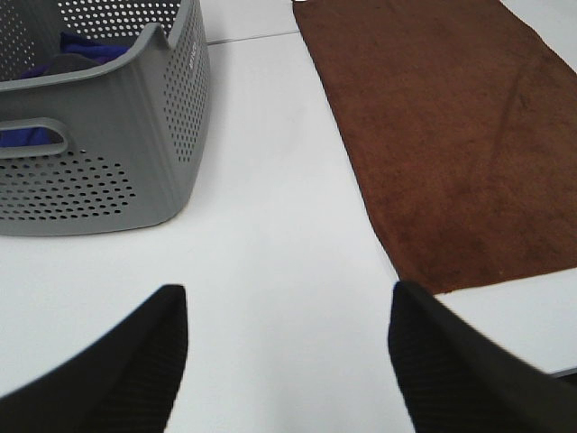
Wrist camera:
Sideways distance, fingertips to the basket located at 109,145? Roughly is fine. Left by 14 cm
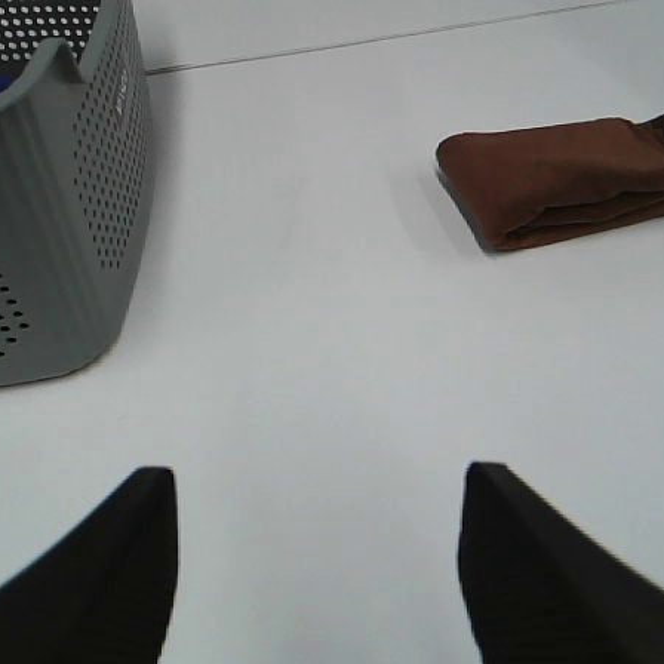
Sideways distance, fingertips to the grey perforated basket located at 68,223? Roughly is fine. Left by 13 cm
